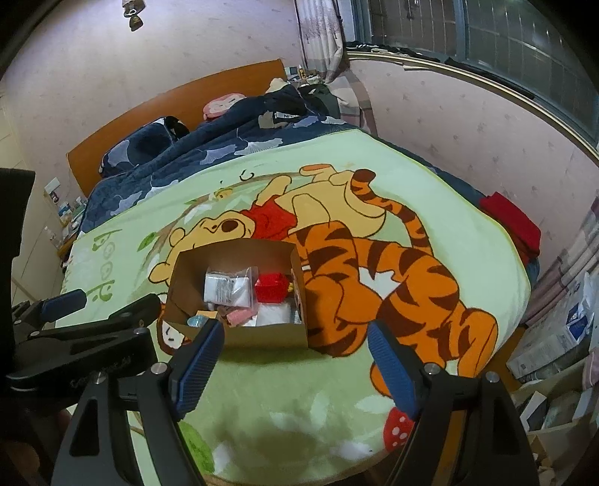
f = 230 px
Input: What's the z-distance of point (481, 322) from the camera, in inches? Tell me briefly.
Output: The distance from the camera to point (481, 322) is 15.0 in.
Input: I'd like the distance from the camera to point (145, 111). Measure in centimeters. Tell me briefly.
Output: Along the camera's viewing axis, point (145, 111) is 118.1 cm out.
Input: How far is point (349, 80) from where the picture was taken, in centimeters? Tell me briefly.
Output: From where the picture was taken, point (349, 80) is about 124.8 cm away.
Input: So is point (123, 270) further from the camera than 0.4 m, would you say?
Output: yes
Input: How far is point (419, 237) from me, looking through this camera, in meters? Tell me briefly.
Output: From the lens, point (419, 237) is about 0.571 m away.
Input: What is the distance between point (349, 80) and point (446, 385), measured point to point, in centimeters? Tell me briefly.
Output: The actual distance between point (349, 80) and point (446, 385) is close to 180.0 cm.
